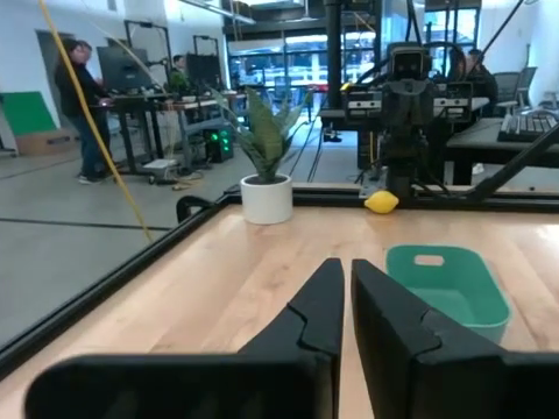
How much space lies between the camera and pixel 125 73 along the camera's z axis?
393.2cm

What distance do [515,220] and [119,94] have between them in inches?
159.38

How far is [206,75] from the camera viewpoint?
4.469 meters

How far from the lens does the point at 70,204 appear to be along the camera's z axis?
379.0cm

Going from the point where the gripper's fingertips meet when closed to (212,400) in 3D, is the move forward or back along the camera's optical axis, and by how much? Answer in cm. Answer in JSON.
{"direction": "back", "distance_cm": 7.1}

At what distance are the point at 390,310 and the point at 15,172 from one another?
6.232 meters

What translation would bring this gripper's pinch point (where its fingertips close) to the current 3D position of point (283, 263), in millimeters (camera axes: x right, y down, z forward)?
(-13, 57, 432)

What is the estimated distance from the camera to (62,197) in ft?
13.202

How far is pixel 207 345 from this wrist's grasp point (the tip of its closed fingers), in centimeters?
31.2

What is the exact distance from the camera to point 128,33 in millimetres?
4503

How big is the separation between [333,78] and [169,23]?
4.221 metres

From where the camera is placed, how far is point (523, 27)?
363.3cm

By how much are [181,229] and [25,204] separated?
3945 mm

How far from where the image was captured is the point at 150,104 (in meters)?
3.993

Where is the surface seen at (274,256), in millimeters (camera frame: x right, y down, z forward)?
(-6, 70, 563)

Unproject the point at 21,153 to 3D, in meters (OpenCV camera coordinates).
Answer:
(-3.644, -0.802, 5.692)

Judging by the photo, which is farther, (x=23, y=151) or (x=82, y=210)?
(x=23, y=151)

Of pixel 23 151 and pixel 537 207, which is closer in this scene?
pixel 537 207

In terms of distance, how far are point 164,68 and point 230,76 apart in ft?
2.695

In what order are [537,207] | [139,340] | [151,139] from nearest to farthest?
1. [139,340]
2. [537,207]
3. [151,139]

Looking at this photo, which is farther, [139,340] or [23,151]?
[23,151]

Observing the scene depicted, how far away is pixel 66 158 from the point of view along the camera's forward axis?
227.59 inches

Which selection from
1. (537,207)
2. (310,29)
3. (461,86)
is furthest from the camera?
(310,29)

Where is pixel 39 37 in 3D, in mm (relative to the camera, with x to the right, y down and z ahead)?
(-3242, -2332, 5425)

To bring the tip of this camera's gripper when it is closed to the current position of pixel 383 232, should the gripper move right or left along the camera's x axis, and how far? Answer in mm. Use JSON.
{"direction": "right", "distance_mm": 155}

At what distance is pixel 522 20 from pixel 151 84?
3.906 m

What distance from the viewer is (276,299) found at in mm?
452
